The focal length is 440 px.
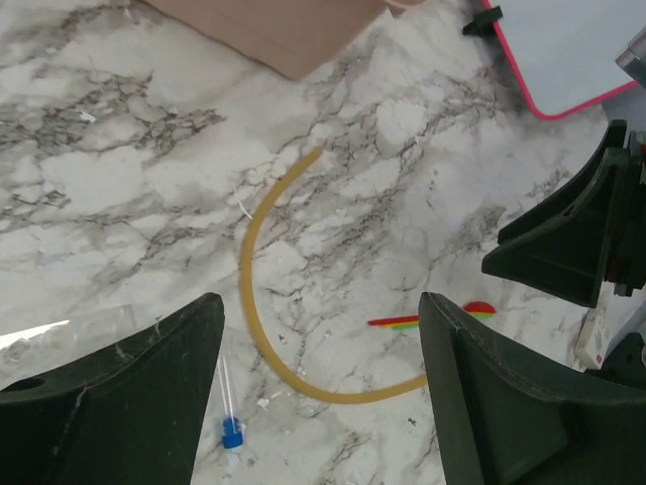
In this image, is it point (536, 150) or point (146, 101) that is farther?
point (536, 150)

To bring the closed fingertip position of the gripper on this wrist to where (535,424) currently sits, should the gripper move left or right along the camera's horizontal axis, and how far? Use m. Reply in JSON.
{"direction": "right", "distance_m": 0.031}

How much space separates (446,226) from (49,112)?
0.329 meters

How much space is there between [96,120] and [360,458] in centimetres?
30.3

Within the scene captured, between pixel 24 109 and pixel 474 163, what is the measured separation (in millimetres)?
388

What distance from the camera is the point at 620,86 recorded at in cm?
44.6

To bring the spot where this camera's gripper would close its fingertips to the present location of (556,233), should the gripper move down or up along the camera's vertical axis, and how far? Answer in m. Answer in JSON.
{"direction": "up", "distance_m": 0.026}

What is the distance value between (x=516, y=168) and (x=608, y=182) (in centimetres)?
25.4

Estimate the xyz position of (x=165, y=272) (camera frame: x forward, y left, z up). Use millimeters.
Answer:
(292, 103, -20)

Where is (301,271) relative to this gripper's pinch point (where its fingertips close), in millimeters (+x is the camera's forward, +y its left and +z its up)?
(189, 16, -2)

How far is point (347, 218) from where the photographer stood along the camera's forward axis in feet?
1.207

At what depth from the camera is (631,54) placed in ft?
0.768

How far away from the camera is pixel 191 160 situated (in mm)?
316

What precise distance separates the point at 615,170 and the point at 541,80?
0.906 ft

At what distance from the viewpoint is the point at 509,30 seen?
18.65 inches

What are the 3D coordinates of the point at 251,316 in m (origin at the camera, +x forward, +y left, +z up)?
(0.308, 0.049, -0.052)

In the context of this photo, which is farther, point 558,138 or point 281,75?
point 558,138

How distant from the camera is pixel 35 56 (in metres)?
0.283

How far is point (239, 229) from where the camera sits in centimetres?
32.2

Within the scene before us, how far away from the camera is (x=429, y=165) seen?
1.394ft

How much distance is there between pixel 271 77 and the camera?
361mm

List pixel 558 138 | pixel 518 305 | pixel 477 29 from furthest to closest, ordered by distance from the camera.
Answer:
pixel 558 138, pixel 477 29, pixel 518 305

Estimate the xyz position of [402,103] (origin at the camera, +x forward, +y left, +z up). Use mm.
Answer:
(425, -78, 136)

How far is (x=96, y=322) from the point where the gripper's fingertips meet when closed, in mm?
183

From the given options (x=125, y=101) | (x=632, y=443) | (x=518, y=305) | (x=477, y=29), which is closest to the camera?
(x=632, y=443)

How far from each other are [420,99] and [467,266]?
0.569ft

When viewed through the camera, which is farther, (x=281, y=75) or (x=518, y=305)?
(x=518, y=305)
